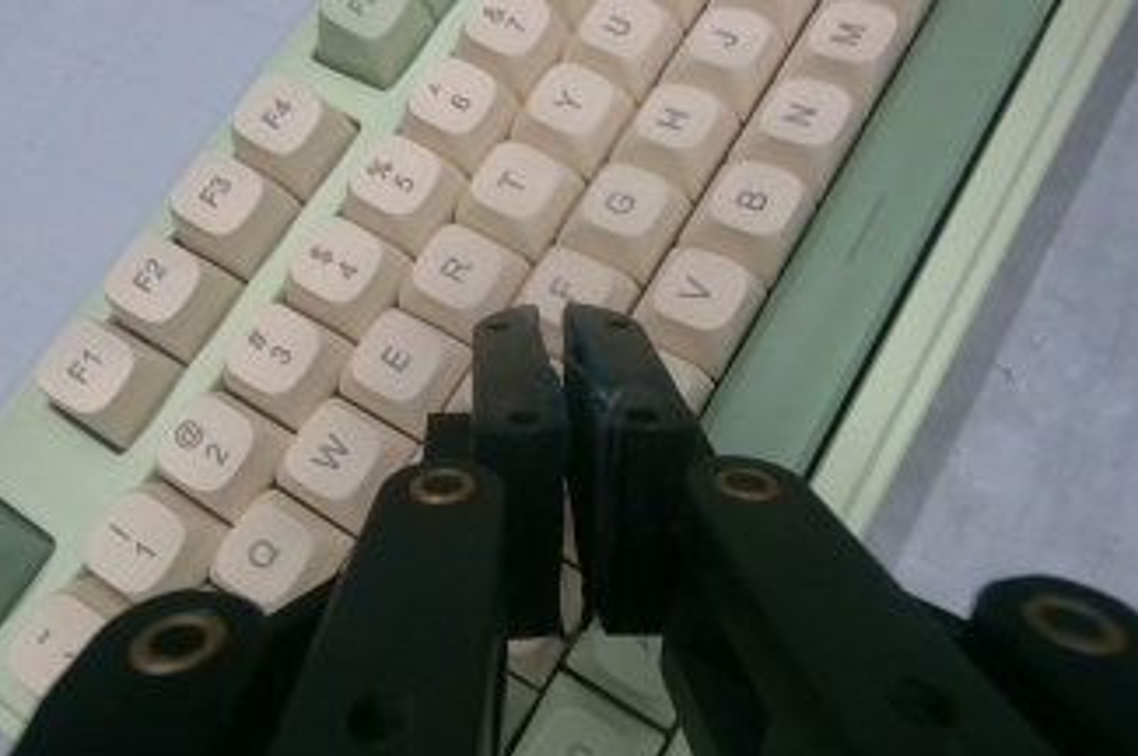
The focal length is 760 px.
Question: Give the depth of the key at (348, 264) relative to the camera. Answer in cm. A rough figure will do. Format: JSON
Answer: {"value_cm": 13}

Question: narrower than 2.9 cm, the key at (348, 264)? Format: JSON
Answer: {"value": true}

